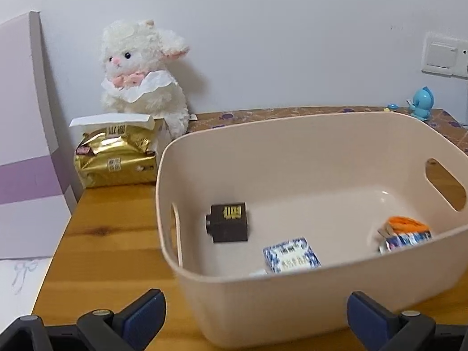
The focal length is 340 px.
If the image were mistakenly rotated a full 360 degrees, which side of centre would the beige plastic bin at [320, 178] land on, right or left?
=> right
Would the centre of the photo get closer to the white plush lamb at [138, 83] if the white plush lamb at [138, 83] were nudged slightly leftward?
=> no
